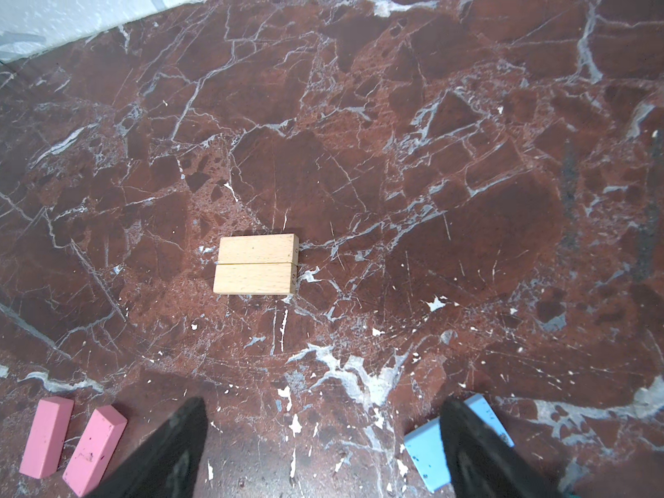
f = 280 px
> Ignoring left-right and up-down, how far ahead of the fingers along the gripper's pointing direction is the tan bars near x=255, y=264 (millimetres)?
159 millimetres.
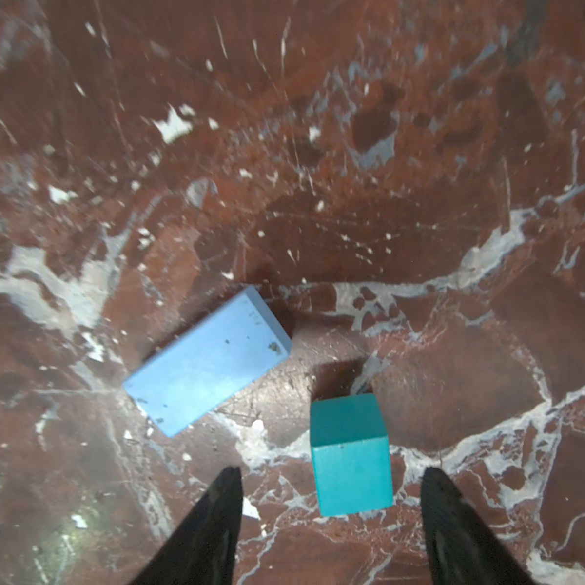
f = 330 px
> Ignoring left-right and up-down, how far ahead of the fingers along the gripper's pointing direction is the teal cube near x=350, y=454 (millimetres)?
24 millimetres.
